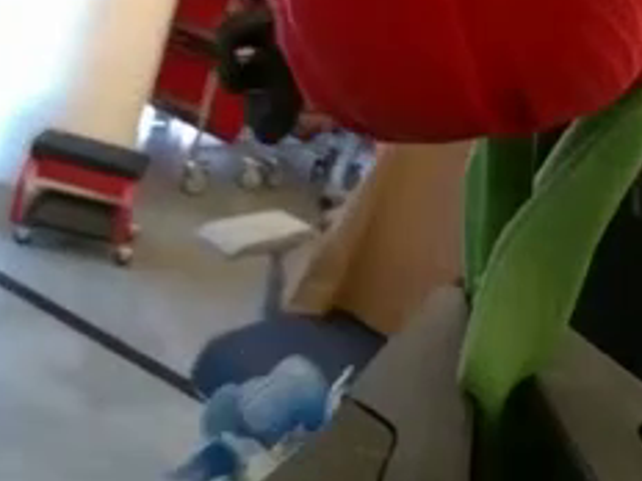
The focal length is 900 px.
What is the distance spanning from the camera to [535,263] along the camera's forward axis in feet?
0.269

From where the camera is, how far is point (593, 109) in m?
0.079

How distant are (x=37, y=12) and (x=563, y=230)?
11.756ft

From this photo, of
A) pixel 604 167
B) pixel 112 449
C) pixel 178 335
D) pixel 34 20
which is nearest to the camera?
pixel 604 167

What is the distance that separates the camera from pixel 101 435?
2242 mm

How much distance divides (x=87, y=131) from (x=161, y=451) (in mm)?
1716

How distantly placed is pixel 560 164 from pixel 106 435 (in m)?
2.281

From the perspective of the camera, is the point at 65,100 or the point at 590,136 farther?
the point at 65,100

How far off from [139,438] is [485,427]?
2.286 meters

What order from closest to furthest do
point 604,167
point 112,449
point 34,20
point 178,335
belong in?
point 604,167
point 112,449
point 178,335
point 34,20

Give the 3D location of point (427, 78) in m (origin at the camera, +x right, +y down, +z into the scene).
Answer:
(0.010, -0.014, 0.079)

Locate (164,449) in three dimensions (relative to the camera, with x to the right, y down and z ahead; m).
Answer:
(-0.372, 0.498, 2.252)

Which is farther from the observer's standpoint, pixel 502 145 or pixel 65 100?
pixel 65 100

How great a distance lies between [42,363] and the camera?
97.66 inches

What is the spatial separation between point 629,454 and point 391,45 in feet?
0.128

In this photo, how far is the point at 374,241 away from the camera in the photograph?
5.878 ft

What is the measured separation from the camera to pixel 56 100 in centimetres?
350.8

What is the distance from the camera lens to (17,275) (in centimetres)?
296.6

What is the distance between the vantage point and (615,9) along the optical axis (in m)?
0.075

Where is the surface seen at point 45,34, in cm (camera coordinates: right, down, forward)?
(-104.0, -78.7, 341.9)

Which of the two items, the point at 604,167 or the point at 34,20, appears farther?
the point at 34,20

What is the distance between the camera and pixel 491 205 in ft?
0.287

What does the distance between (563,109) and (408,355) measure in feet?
0.086
